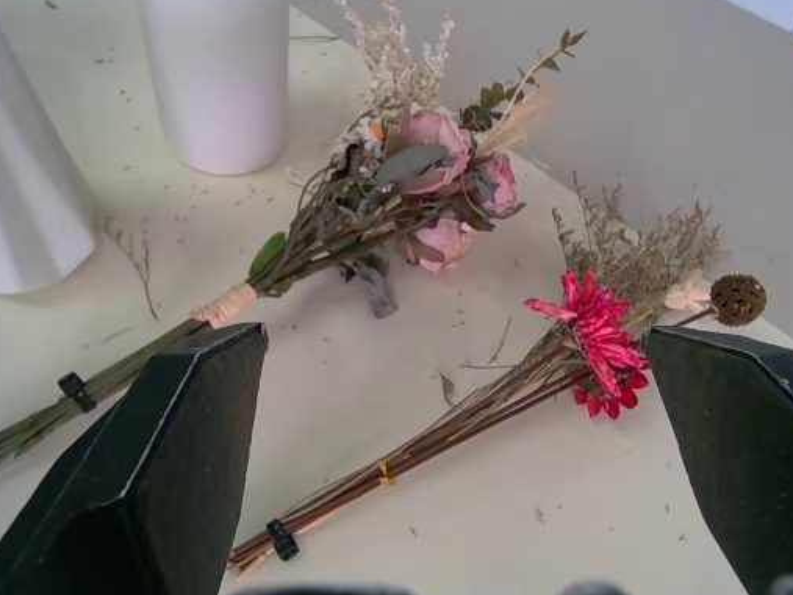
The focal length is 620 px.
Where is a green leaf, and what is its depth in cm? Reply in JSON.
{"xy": [274, 248], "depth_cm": 28.3}
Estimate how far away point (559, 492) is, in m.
0.28
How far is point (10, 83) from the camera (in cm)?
23.5
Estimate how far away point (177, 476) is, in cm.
6.8
